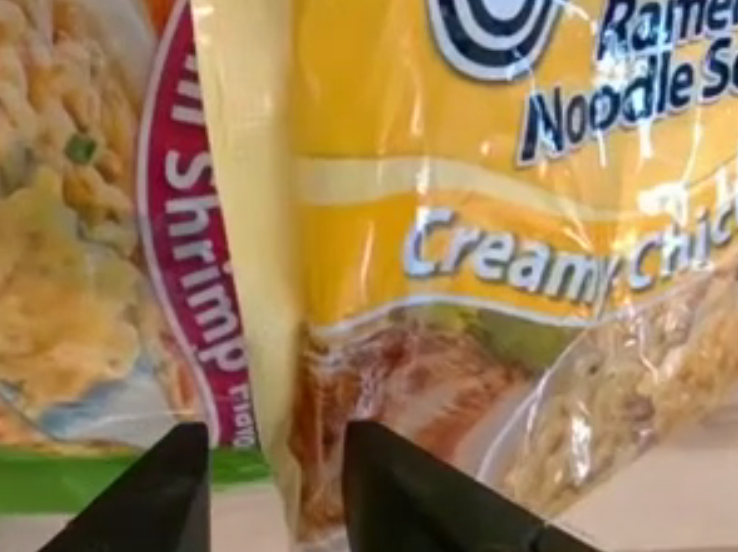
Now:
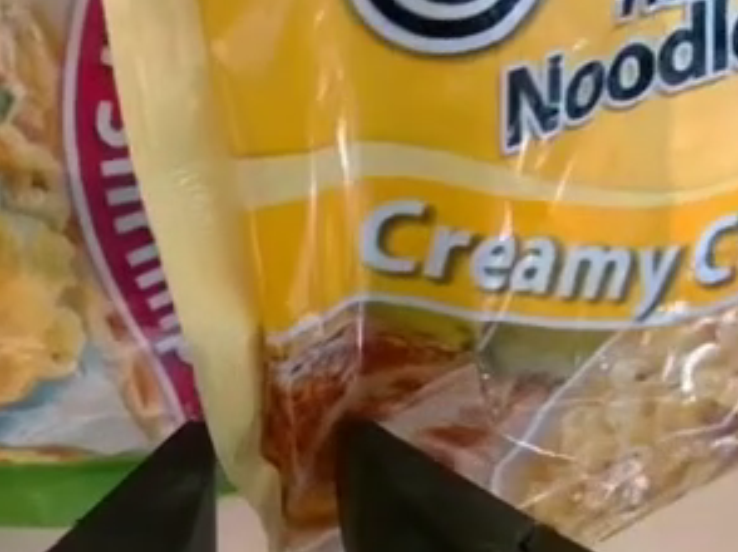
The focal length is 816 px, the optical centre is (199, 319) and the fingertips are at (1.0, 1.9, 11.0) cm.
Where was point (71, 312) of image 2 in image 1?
[130, 326]
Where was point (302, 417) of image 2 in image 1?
[332, 410]
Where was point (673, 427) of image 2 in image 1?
[607, 414]
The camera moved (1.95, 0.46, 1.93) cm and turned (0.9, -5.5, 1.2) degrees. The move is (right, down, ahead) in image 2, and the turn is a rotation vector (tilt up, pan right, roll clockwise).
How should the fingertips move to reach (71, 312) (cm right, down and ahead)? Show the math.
In image 1: (130, 326)
Lens distortion: small
Corrected for the turn = (130, 326) rotated by (-0.9, 5.5, -1.2) degrees = (209, 339)
Parallax in x = 209 - 71 = 138 px
Pixels from centre = 209 - 199 = 10 px
Depth = (focal length * move right - pixels from centre * move ahead) / parallax = (816 * 1.95 - 10 * 1.93) / 138 = (1591.2 - 19.3) / 138 = 1571.9 / 138 = 11.4 cm
Right of the camera = (x - centre x) * depth / focal length = (71 - 199) * 11.4 / 816 = -1.8 cm
Down from the camera = (y - centre y) * depth / focal length = (312 - 319) * 11.4 / 816 = -0.1 cm
Offset = (right, down, depth) - fingertips = (-1.8, -0.1, 11.4) - (1.0, 1.9, 11.0) = (-2.8, -2.0, 0.4) cm
Between the fingers? maybe
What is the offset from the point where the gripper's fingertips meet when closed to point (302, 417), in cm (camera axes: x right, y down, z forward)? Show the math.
In image 1: (332, 410)
Lens distortion: small
Corrected for the turn = (332, 410) rotated by (-0.9, 5.5, -1.2) degrees = (416, 421)
Parallax in x = 416 - 302 = 114 px
Pixels from centre = 416 - 199 = 217 px
Depth = (focal length * move right - pixels from centre * move ahead) / parallax = (816 * 1.95 - 217 * 1.93) / 114 = (1591.2 - 418.81) / 114 = 1172.39 / 114 = 10.3 cm
Right of the camera = (x - centre x) * depth / focal length = (302 - 199) * 10.3 / 816 = 1.3 cm
Down from the camera = (y - centre y) * depth / focal length = (417 - 319) * 10.3 / 816 = 1.2 cm
Offset = (right, down, depth) - fingertips = (1.3, 1.2, 10.3) - (1.0, 1.9, 11.0) = (0.3, -0.7, -0.7) cm
Between the fingers? yes
